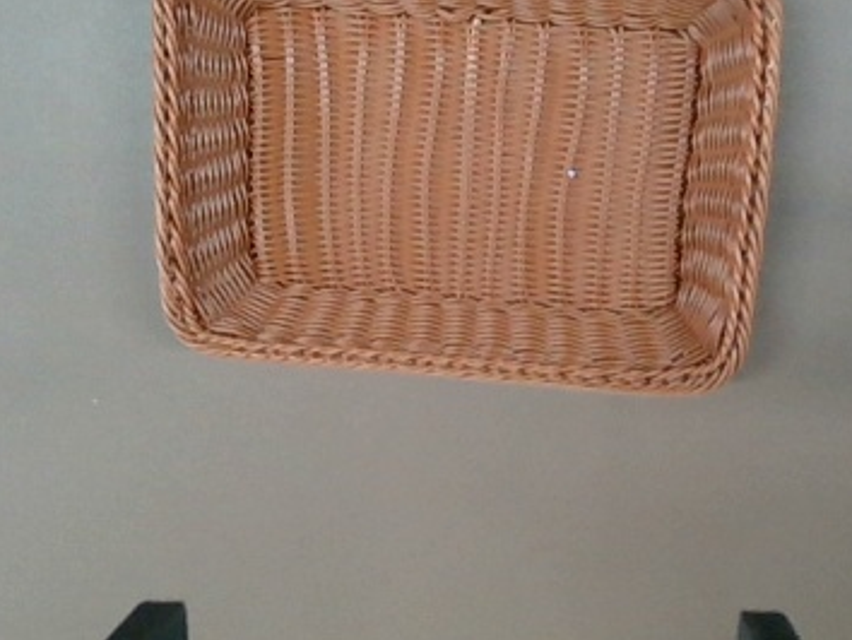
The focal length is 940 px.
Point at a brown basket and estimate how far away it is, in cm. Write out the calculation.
Pixel: (468, 152)
Endpoints: (155, 134), (770, 180)
Span in pixels = √((770 − 155)² + (180 − 134)²) = 617 px
Physical span ≈ 34.7 cm
Distance from the camera = focal length × physical span ÷ span in pixels = 940 × 34.7 ÷ 617 = 52.9 cm
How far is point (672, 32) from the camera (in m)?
0.558
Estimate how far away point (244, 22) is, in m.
0.566
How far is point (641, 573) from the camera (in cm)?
63.5
